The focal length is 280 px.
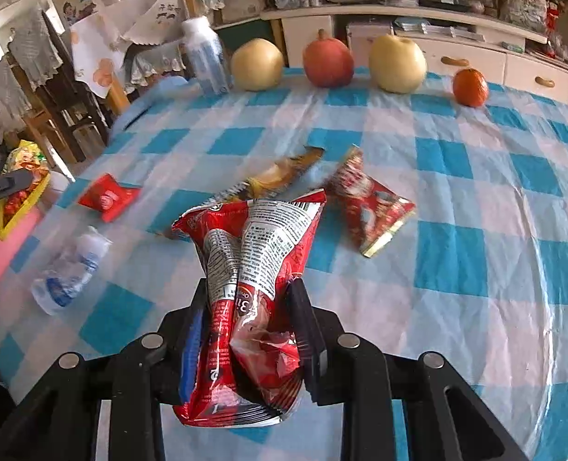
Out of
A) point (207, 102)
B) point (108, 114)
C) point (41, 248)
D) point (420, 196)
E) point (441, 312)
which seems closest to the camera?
point (441, 312)

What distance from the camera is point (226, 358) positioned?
8.6 cm

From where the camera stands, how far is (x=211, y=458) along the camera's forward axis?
0.116m

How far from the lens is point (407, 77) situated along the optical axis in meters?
0.296

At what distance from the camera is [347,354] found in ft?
0.235

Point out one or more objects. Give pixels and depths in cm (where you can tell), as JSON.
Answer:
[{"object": "small red wrapper", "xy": [109, 195], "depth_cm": 25.0}, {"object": "crumpled red snack bag", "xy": [252, 271], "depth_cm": 10.4}, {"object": "squashed clear plastic bottle", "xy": [70, 271]}, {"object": "brown sachet", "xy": [275, 177], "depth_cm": 23.4}, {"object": "red packet", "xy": [372, 205], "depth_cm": 18.7}]

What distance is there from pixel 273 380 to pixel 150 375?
42mm

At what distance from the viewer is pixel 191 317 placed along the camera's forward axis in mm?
86

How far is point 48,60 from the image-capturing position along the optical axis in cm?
78.2

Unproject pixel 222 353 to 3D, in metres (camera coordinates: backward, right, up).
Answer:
(-0.086, -0.019, -0.041)

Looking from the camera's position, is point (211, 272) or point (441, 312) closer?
point (211, 272)

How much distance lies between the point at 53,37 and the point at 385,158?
1437 millimetres

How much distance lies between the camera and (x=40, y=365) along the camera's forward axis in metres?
0.155

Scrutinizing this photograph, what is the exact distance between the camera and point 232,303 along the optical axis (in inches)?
3.82

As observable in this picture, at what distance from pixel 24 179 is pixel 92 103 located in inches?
54.28

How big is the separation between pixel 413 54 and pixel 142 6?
144.0cm

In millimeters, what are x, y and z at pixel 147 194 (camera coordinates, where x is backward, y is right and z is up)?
(-274, -143, 37)

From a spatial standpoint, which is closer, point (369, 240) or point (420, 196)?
point (369, 240)
